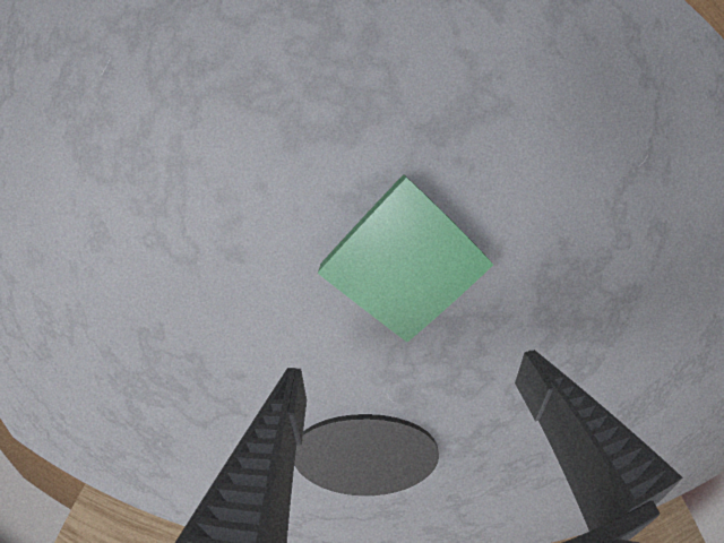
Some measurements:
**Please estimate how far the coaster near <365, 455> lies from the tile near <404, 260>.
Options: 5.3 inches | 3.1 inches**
5.3 inches

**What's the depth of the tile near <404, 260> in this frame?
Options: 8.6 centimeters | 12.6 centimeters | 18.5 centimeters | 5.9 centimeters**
12.6 centimeters

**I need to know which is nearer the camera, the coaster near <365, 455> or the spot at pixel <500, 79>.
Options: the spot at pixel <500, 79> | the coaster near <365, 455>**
the spot at pixel <500, 79>

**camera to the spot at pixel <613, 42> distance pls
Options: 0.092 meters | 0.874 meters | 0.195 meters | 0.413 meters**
0.092 meters

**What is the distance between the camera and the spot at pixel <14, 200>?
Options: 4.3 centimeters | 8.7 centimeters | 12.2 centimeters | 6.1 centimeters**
12.2 centimeters

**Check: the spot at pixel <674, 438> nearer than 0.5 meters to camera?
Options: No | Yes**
Yes

